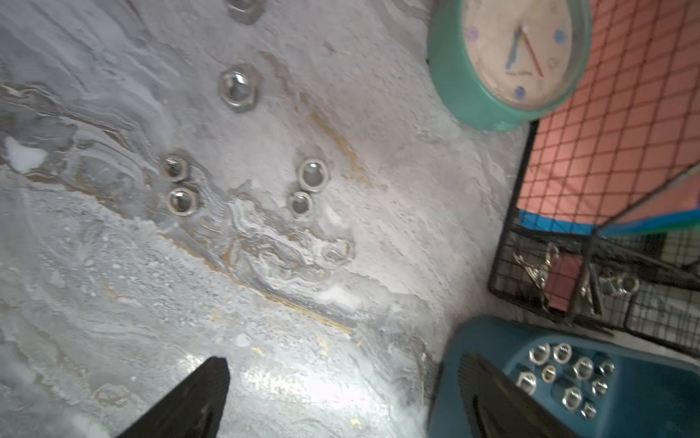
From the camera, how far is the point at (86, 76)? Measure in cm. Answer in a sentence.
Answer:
Along the camera's viewing axis, the point at (86, 76) is 16 cm out.
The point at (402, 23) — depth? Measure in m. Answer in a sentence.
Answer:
The point at (402, 23) appears at a camera distance of 0.20 m.
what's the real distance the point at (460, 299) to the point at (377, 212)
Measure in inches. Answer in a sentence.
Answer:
Measured point to point, the point at (460, 299) and the point at (377, 212) are 4 in apart.
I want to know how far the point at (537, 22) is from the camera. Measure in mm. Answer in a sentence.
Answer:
Seen from the camera, the point at (537, 22) lies at a depth of 189 mm.
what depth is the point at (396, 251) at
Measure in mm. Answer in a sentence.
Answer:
The range from the camera to the point at (396, 251) is 210 mm.
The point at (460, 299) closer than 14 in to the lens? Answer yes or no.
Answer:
yes
